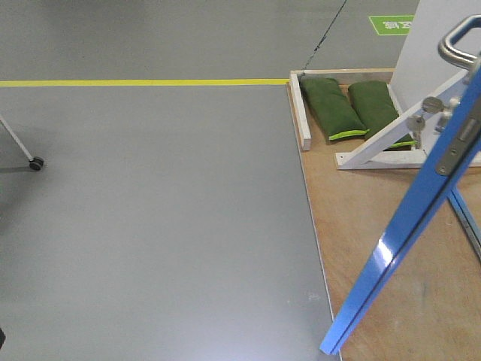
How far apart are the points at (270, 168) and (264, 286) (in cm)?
57.7
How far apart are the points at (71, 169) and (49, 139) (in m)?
0.26
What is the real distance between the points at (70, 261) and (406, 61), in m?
1.77
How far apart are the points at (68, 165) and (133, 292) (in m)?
0.77
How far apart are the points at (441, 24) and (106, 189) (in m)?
1.58
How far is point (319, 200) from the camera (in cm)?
155.7
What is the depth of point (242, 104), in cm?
202.0
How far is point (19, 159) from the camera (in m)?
1.76
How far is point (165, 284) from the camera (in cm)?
135.5
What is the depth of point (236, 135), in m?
1.86
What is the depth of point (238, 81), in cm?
215.1
